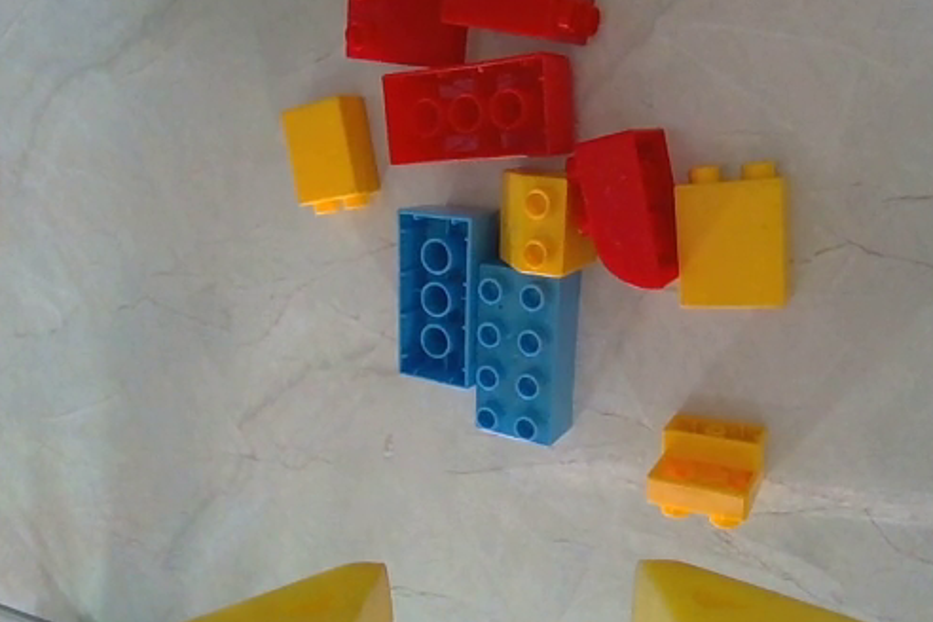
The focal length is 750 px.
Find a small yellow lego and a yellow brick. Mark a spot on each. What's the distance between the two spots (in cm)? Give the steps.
Small yellow lego: pixel (327, 131), depth ≈ 28.8 cm
Yellow brick: pixel (541, 239), depth ≈ 23.6 cm
Offset in the image plane ≈ 9.3 cm
Depth offset = 28.8 − 23.6 = 5.2 cm
Total distance = √(offset in the image plane² + depth offset²) = √(9.3² + 5.2²) = 10.7 cm
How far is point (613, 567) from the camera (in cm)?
28.9
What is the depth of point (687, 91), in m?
0.235
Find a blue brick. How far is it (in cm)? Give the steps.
Pixel: (526, 311)
Edge pixels: (476, 350), (573, 357)
Span in pixels = √((573 − 476)² + (357 − 350)²) = 97 px
True span ≈ 3.5 cm
Depth = focal length × true span ÷ span in pixels = 750 × 3.5 ÷ 97 = 27.1 cm
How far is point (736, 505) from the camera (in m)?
0.227
